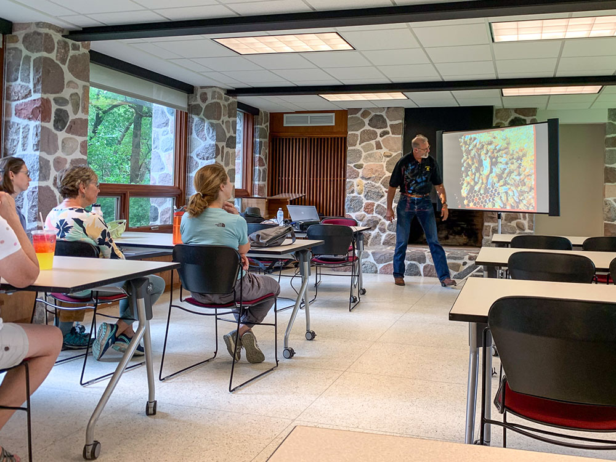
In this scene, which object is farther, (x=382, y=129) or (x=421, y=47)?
(x=382, y=129)

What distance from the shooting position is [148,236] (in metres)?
4.40

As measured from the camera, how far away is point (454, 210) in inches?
328

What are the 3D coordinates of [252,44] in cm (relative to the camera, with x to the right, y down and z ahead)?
(-54, -185, 557)

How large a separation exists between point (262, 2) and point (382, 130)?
4.84 m

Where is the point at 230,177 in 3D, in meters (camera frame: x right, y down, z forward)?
(-1.10, -0.76, 8.03)

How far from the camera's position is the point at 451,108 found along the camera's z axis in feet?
28.3

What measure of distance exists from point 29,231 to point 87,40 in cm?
181

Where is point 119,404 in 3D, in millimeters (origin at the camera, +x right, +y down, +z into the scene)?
(-953, 875, 2846)

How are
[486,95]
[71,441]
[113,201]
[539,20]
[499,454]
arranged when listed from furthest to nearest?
[486,95] > [113,201] > [539,20] > [71,441] > [499,454]

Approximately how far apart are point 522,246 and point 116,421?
298cm

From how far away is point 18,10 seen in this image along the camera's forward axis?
15.1 ft

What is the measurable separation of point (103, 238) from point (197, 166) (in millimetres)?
4536

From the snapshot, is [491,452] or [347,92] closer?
[491,452]

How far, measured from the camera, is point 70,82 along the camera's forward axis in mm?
5203

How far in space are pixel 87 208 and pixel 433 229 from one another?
395 centimetres

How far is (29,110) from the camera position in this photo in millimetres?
4898

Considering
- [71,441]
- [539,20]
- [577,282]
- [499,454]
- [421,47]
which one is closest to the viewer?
[499,454]

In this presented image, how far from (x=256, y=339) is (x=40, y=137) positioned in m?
2.65

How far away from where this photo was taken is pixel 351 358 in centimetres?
378

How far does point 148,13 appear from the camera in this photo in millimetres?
4707

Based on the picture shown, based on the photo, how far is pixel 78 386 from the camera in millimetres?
3104
